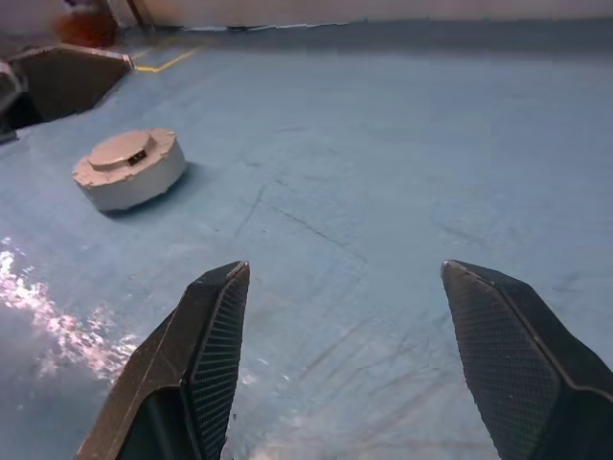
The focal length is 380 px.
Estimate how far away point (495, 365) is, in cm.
7.6
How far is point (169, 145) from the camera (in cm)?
32.4
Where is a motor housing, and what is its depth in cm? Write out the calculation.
Pixel: (129, 169)
Endpoints: (81, 190), (179, 146)
Apparent span = √((179 − 81)² + (190 − 146)²) = 107 px
True span ≈ 8.8 cm
Distance from the camera = focal length × true span ÷ apparent span = 380 × 8.8 ÷ 107 = 31.3 cm
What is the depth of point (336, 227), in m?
0.267
